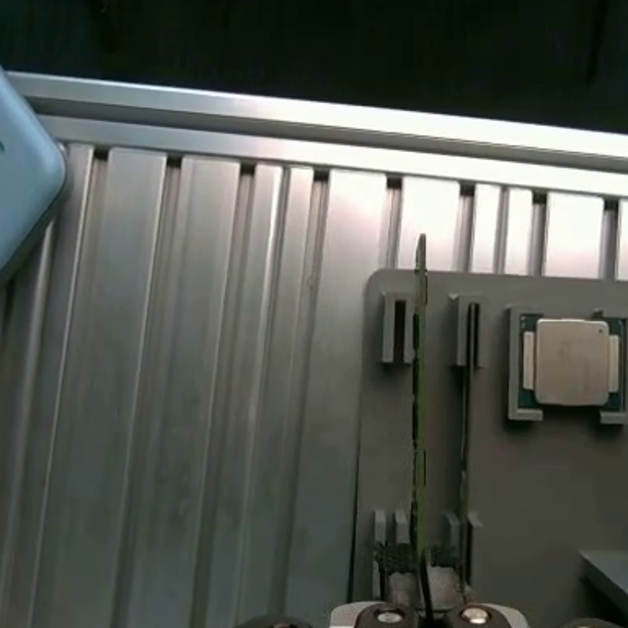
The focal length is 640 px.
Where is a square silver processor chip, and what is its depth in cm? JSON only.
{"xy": [571, 351], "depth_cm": 32.1}
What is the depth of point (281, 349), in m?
0.339
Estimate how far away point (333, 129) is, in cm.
35.0
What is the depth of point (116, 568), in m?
0.326
